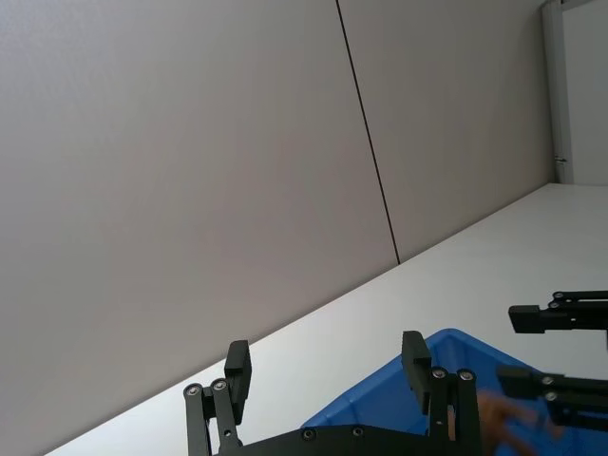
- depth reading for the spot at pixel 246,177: 0.499 m
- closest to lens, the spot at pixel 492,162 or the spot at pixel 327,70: the spot at pixel 327,70
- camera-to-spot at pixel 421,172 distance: 0.636 m
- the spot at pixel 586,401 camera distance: 0.165 m
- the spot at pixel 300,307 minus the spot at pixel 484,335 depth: 0.135 m
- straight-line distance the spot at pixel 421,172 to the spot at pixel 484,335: 0.298 m
